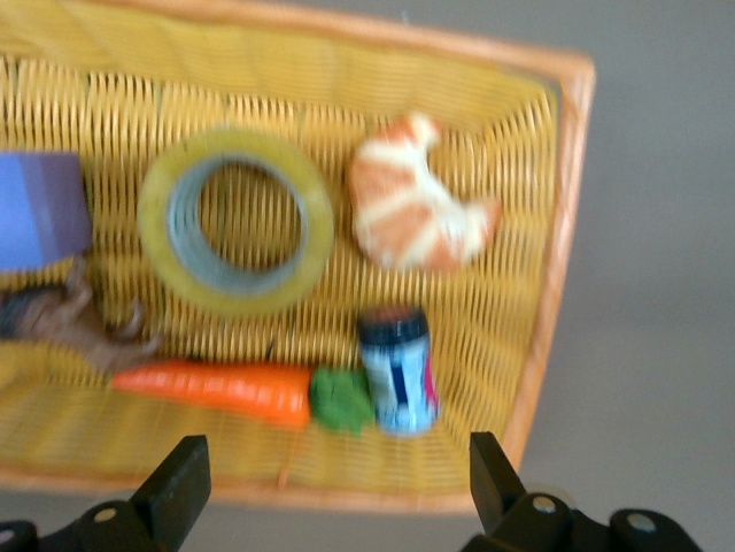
<question>Would a ruler show the tape seen at column 202, row 278 as wider than 50 millimetres?</question>
<answer>Yes.</answer>
<question>How far is the tape seen at column 202, row 278 located from the croissant seen at column 409, row 224, in millimeters?</question>
<answer>I get 129 millimetres.</answer>
